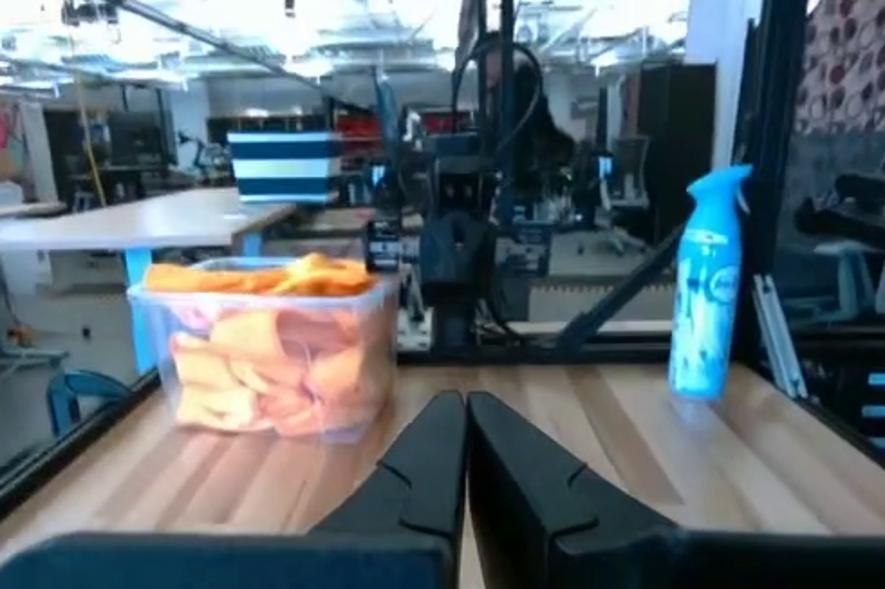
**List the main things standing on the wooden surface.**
Clear plastic bin, blue spray bottle

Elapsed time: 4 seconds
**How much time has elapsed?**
The elapsed time is 4 seconds.

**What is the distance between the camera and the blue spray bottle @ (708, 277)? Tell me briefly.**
About 59.8 centimeters from the camera.

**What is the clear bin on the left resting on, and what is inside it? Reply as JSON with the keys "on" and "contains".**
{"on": "wooden tabletop", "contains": "orange cloth-like material"}

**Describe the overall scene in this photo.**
A robot gripper with dark, closed fingers points over a striped wooden tabletop in a workshop or lab. Some items stand on the tabletop, with dark equipment and a metal frame behind them. Tables, chairs and bright ceiling lights fill the blurry background.

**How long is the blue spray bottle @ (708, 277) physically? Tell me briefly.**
It's 24.4 centimeters long.

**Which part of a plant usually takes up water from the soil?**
The roots

